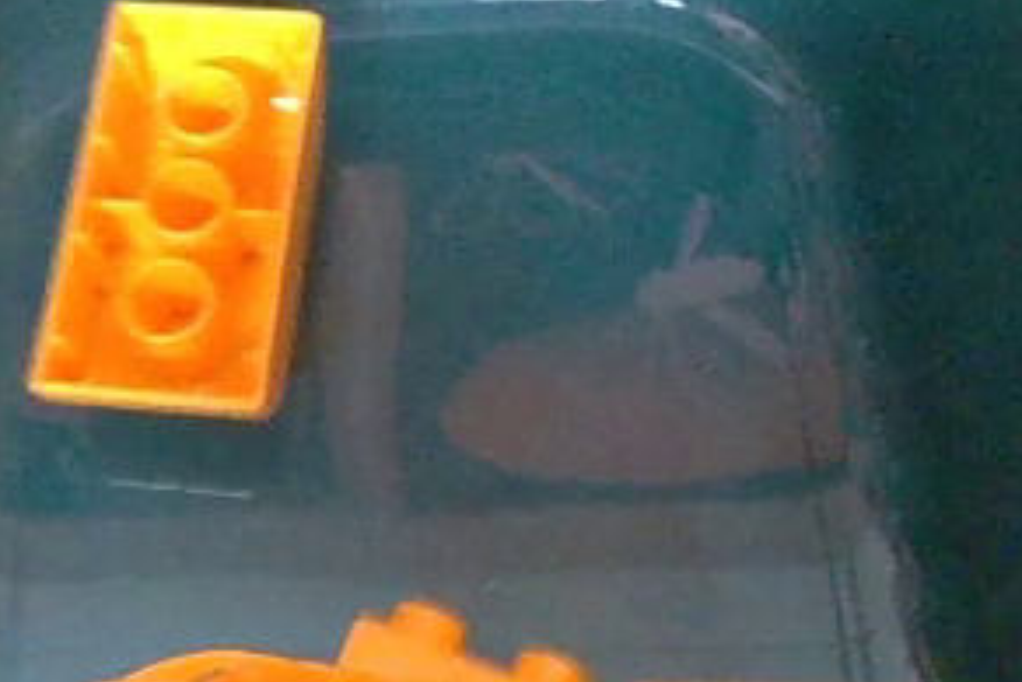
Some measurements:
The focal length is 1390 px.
- How about the yellow block at 169,313, does it exceed 8 cm across?
- Nope
- Please tell me the depth of the yellow block at 169,313 as seen from the camera.
- 19.4 cm
